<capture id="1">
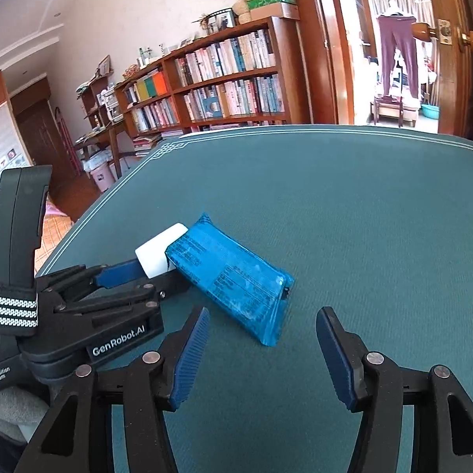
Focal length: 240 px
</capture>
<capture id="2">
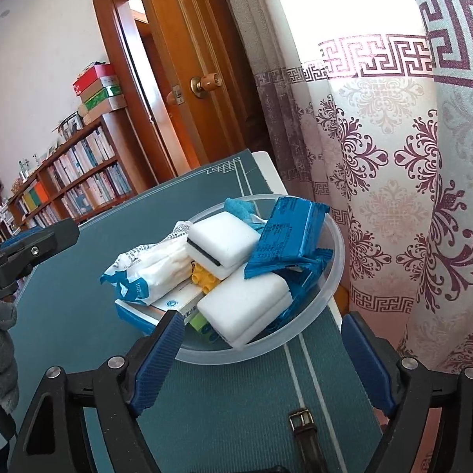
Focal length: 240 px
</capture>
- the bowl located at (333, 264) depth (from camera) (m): 0.197
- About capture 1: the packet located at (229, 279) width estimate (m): 0.042
